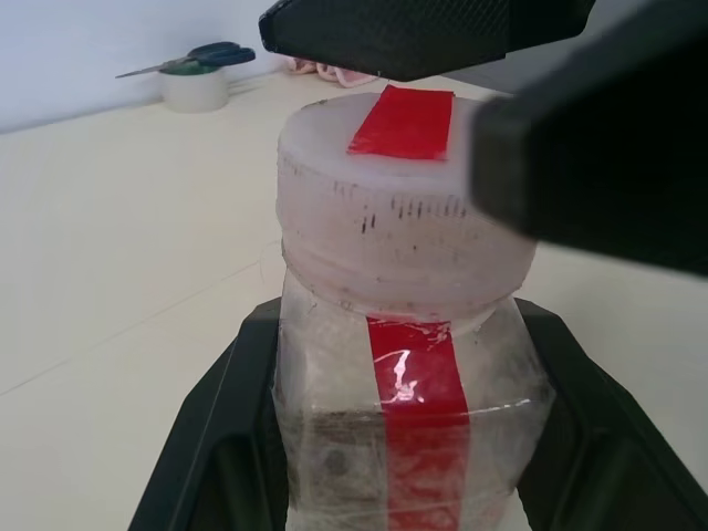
Judging by depth only, is point (x=94, y=342) nearer to the viewer than the upright bottle @ (x=412, y=430)?
A: Yes
B: No
B: No
Judging by depth only, is point (x=367, y=112) nearer to the viewer than point (x=177, y=65)?
A: Yes
B: No
A: Yes
Judging by depth only, is point (x=256, y=334) nearer to the viewer than point (x=2, y=384)?
A: No
B: Yes
B: Yes
